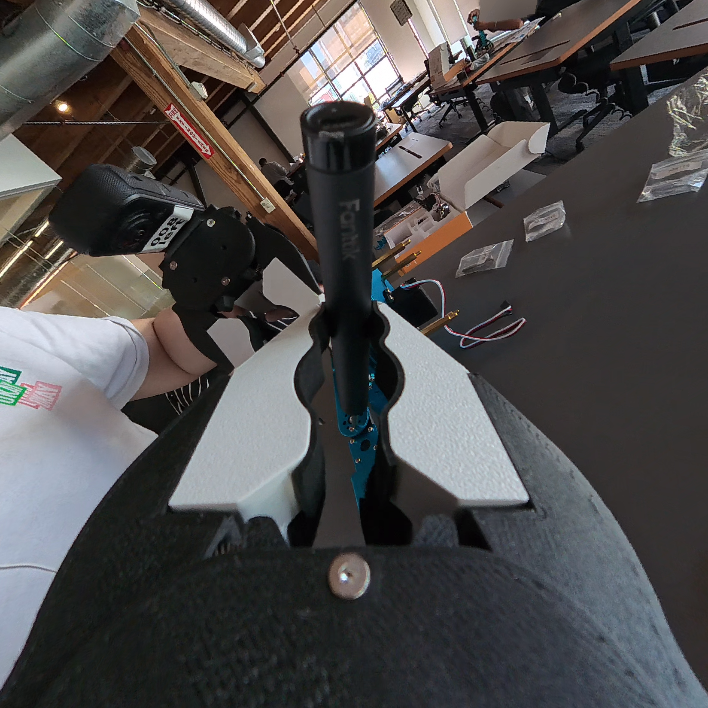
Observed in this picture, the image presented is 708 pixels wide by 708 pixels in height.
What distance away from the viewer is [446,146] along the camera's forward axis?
6.502 feet

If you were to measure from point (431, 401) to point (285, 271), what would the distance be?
170mm

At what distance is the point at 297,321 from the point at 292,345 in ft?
0.05

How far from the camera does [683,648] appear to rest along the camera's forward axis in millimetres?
136

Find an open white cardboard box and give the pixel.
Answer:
[493, 163]

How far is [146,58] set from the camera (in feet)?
8.46

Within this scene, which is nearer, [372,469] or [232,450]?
[232,450]

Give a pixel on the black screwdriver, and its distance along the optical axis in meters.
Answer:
[342,244], 0.095 meters

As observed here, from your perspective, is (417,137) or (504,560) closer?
(504,560)

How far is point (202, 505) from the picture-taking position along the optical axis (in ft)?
0.21

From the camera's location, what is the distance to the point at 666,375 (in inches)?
7.82

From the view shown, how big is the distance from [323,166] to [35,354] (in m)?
0.37

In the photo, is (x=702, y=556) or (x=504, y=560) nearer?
(x=504, y=560)

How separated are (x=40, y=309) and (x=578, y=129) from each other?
4377 mm

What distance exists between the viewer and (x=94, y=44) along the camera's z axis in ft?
6.47

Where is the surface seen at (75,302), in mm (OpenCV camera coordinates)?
(-2214, -416, 2733)

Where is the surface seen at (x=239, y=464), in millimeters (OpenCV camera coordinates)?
(-23, 22, 72)

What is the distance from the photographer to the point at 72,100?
414.1 centimetres

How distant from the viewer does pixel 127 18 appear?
2001 millimetres
